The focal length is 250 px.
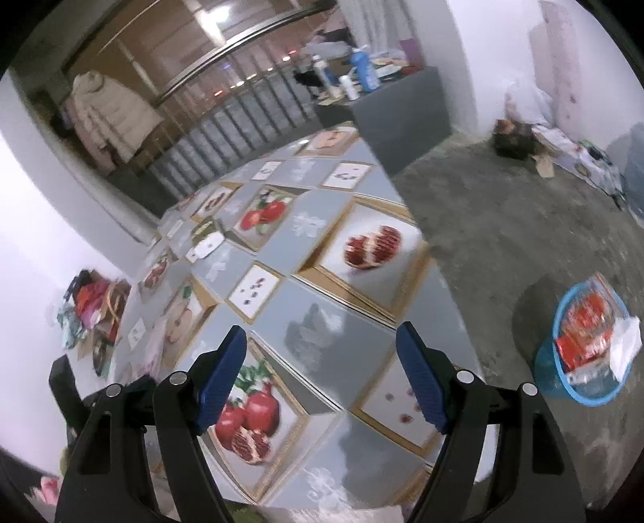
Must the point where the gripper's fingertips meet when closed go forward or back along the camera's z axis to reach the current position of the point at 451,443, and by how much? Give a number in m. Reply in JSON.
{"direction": "back", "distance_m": 0.085}

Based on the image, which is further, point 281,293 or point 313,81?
point 313,81

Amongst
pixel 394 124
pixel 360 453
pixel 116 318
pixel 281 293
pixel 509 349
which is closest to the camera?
pixel 360 453

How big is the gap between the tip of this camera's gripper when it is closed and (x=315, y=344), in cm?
8.8

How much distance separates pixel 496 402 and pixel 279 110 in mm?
2494

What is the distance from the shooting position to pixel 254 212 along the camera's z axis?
0.395m

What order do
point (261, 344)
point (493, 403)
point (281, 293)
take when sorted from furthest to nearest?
1. point (281, 293)
2. point (261, 344)
3. point (493, 403)

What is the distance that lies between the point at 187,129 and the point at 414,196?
2.187m

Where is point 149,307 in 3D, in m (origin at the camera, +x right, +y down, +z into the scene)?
(-0.328, 0.080, 0.392)

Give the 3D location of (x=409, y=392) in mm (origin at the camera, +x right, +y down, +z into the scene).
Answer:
(64, 90, 151)

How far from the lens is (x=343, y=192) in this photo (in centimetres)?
32.3

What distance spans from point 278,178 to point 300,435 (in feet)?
1.327

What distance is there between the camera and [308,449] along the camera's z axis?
0.502ft

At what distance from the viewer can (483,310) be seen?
1.878ft

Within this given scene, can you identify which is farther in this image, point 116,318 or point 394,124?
point 116,318

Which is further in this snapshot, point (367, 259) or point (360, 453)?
point (367, 259)

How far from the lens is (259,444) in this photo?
16.9cm

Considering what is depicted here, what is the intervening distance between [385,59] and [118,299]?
1885 mm

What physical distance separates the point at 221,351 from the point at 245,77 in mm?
2446

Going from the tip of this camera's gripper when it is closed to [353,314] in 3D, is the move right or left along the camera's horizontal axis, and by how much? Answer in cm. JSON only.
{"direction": "right", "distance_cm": 2.8}

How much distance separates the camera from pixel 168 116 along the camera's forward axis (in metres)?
1.704

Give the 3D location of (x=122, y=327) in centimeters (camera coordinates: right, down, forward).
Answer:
(-43.4, 13.6, 40.2)

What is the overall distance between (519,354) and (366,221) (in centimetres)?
57.0

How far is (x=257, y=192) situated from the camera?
1.428 feet

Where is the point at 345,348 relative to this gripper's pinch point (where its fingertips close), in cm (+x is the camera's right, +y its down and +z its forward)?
(2.0, 3.2, 6.7)

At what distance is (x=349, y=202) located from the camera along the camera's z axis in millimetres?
305

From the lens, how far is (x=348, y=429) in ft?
0.501
